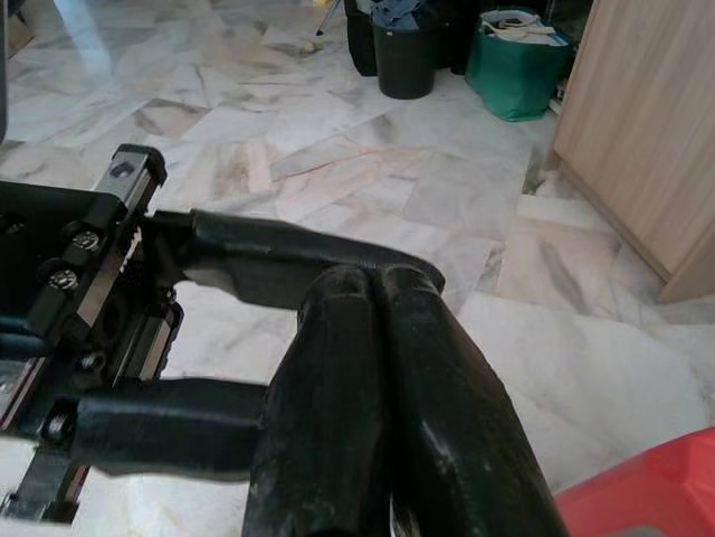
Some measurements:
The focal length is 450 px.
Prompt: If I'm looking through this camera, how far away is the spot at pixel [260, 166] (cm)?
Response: The spot at pixel [260, 166] appears at a camera distance of 156.0 cm.

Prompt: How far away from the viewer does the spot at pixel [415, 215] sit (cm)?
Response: The spot at pixel [415, 215] has a depth from the camera of 133.5 cm.

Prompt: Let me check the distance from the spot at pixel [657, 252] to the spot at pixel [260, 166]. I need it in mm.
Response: The direct distance between the spot at pixel [657, 252] and the spot at pixel [260, 166] works out to 1200 mm.

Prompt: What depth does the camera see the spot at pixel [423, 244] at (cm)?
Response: The distance from the camera to the spot at pixel [423, 244] is 125.3 cm.

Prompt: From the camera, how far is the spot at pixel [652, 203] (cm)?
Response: The distance between the lens and the spot at pixel [652, 203] is 104.3 cm.

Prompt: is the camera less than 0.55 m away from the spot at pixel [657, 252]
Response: no

